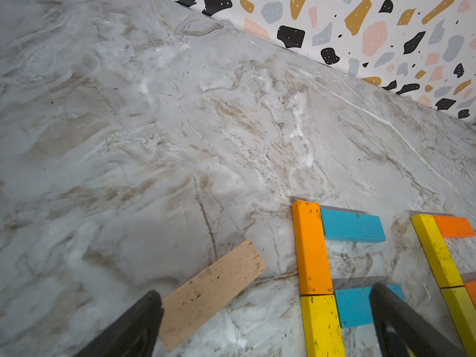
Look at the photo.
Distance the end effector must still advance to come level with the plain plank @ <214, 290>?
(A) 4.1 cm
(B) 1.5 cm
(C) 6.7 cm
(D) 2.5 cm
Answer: A
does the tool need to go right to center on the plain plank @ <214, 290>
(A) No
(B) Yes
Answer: A
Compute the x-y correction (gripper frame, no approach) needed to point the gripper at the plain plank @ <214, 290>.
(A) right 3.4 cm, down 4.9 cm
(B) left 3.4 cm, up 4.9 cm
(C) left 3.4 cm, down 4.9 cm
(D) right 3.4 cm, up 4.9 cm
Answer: C
